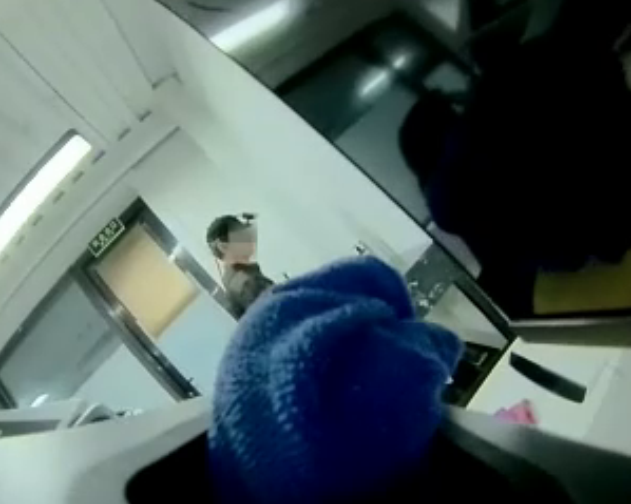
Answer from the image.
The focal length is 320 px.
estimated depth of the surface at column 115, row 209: 8.3 ft
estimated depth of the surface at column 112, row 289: 8.3 ft
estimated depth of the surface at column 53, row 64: 4.5 ft
